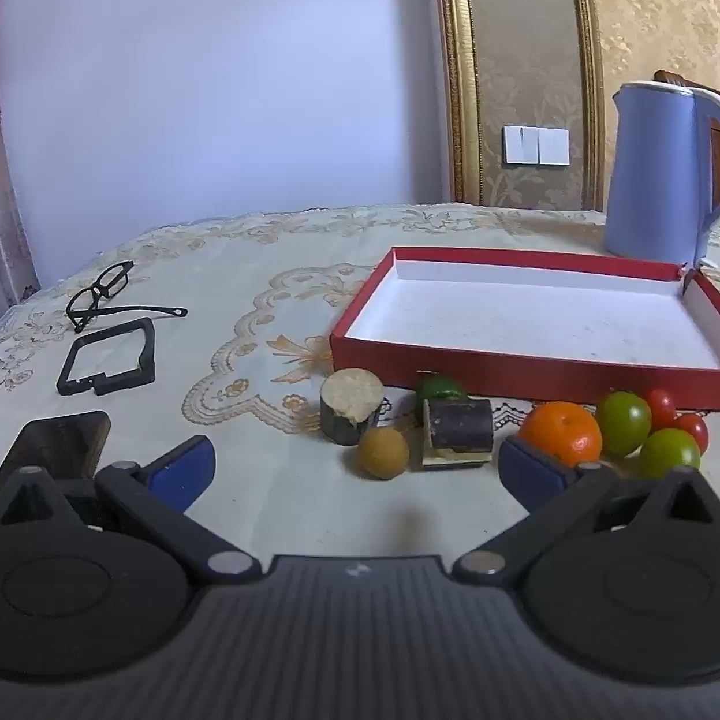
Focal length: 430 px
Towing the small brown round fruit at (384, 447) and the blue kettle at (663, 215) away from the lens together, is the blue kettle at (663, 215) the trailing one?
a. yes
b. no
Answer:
b. no
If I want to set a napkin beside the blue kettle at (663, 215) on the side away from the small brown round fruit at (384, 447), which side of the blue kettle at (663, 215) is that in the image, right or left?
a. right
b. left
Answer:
a. right
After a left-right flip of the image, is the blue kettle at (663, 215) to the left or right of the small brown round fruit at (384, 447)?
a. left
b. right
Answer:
a. left
